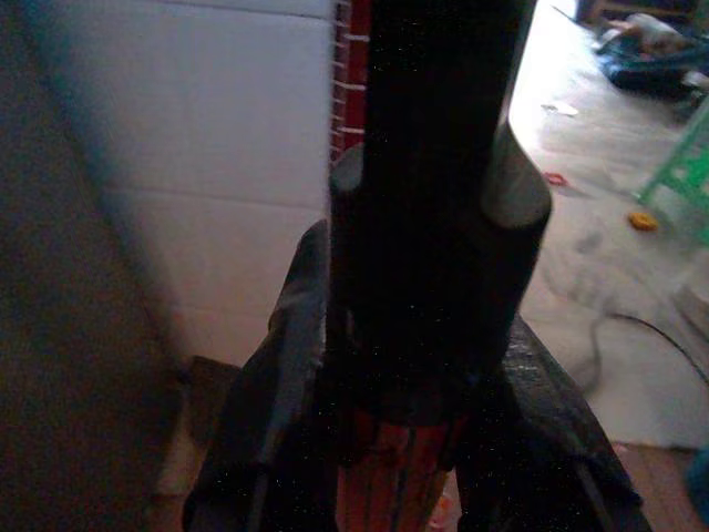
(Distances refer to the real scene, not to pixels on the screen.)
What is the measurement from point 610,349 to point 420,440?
119.5 centimetres

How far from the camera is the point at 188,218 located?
63.9 centimetres

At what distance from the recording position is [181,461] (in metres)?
0.787

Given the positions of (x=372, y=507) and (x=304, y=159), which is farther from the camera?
(x=304, y=159)

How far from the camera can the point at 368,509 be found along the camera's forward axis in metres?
0.082

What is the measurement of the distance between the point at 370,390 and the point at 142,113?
22.86 inches

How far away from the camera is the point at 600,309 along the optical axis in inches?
46.51

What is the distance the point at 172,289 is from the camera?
2.451ft

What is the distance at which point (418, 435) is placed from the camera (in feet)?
0.214

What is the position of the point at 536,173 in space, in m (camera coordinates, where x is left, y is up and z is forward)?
(-0.026, 0.013, 0.066)

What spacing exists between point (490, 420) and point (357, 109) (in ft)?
1.525

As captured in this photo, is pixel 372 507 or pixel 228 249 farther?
pixel 228 249

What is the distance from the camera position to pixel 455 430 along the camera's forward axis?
0.066 meters

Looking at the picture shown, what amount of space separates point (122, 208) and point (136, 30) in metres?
0.257

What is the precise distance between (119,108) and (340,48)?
28.3 cm

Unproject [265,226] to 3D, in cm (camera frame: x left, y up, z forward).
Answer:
(12.8, 5.3, 62.8)

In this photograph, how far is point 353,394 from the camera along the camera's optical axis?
6.5 centimetres

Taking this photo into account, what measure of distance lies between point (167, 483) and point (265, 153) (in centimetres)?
59.2

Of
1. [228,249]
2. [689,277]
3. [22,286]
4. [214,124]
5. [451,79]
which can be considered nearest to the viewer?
[451,79]

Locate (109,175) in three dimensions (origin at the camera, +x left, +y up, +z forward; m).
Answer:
(0.335, 0.120, 0.609)

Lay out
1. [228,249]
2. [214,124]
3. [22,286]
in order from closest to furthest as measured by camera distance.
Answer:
[22,286], [214,124], [228,249]

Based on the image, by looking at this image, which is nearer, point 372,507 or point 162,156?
point 372,507

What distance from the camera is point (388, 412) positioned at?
6.3 cm
